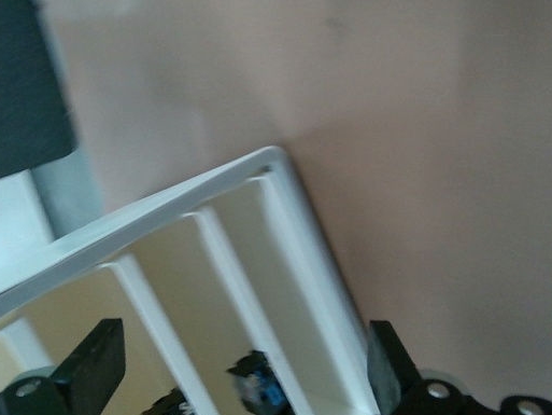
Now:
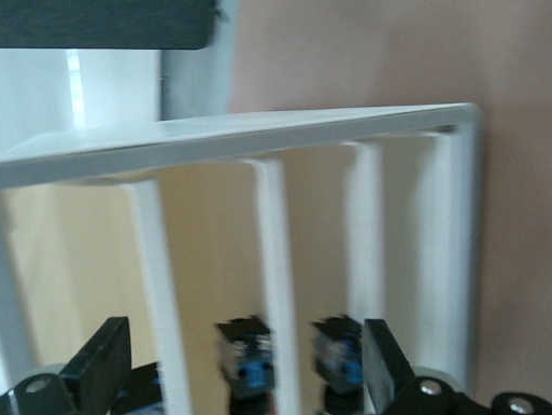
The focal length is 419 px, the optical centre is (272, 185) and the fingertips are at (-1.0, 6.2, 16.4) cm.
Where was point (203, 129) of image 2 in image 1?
[58, 253]
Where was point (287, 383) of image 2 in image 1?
out of view
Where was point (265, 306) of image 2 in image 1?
[178, 376]
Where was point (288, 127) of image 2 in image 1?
[127, 225]
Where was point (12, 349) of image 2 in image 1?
out of view
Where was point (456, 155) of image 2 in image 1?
[279, 187]
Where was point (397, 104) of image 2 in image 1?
[219, 164]
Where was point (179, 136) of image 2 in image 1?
[33, 271]
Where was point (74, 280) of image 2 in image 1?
out of view
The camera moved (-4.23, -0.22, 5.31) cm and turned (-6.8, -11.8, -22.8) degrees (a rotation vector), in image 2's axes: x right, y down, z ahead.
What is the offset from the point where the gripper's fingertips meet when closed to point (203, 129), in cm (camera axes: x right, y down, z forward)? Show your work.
In image 1: (58, 253)
Lens distortion: small
Without the rotation = (58, 253) rotated by (6.8, 11.8, 22.8) degrees = (157, 136)
Shift in x = 157 - 203 = -46 px
Pixels from centre = 157 - 272 = -115 px
Depth = (focal length * move right - pixels from centre * move ahead) / shift = (419 * (-4.23) - (-115) * 5.31) / (-46) = (-1772.37 - (-610.65)) / (-46) = -1161.72 / (-46) = 25.3 cm
Right of the camera = (x - centre x) * depth / focal length = (203 - 272) * 25.3 / 419 = -4.2 cm
Down from the camera = (y - centre y) * depth / focal length = (129 - 185) * 25.3 / 419 = -3.4 cm
Offset = (right, down, depth) - fingertips = (-4.2, -3.4, 25.3) - (-1.0, 6.2, 16.4) = (-3.2, -9.6, 8.9) cm
Between the fingers? no
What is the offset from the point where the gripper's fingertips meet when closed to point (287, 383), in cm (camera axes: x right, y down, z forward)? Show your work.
In image 1: out of view, so can't triangulate
Estimated depth ≈ 25.5 cm
Right of the camera = (x - centre x) * depth / focal length = (287 - 272) * 25.5 / 419 = 0.9 cm
Down from the camera = (y - centre y) * depth / focal length = (383 - 185) * 25.5 / 419 = 12.1 cm
Offset = (right, down, depth) - fingertips = (0.9, 12.1, 25.5) - (-1.0, 6.2, 16.4) = (1.9, 5.9, 9.1) cm
Between the fingers? no
